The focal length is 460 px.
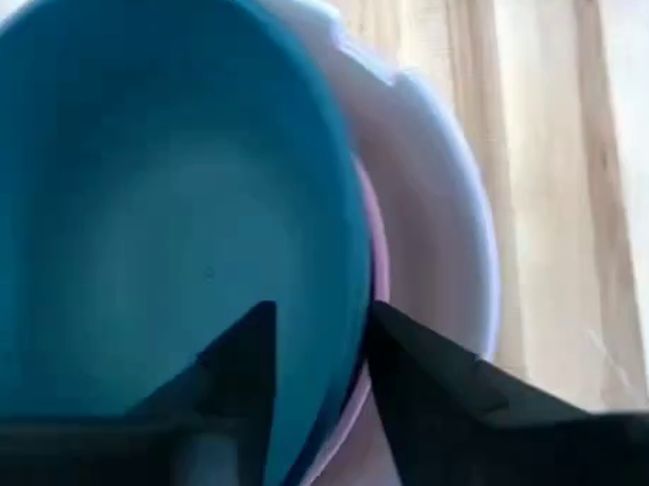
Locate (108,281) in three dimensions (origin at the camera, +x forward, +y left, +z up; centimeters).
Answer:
(15.5, 7.6, -1.4)

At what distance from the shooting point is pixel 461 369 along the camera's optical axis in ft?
0.241

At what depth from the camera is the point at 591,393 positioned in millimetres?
204

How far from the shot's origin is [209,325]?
150 mm

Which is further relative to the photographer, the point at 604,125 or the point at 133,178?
the point at 604,125

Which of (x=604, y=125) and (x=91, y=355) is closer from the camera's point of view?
(x=91, y=355)

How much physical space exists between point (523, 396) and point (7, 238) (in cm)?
16.0

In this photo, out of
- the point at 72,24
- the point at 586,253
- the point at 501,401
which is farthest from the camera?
the point at 586,253

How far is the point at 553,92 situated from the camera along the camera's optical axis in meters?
0.230

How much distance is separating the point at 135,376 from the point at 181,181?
6.8cm

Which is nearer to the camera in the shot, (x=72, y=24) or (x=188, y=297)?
(x=72, y=24)

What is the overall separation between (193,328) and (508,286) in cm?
14.2

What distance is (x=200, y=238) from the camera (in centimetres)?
15.2

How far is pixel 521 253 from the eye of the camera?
217 millimetres

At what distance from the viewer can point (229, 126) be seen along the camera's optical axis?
144 mm

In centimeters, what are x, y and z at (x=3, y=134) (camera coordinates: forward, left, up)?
(13.7, 10.3, 3.5)

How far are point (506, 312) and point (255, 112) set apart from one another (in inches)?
5.72

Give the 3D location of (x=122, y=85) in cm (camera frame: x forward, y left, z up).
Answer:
(14.3, 6.6, 5.1)

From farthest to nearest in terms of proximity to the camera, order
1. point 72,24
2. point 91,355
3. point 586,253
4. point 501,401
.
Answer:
1. point 586,253
2. point 91,355
3. point 72,24
4. point 501,401

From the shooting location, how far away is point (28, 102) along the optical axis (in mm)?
137

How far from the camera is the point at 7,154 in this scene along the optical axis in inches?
5.54

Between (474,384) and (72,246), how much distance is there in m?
0.144
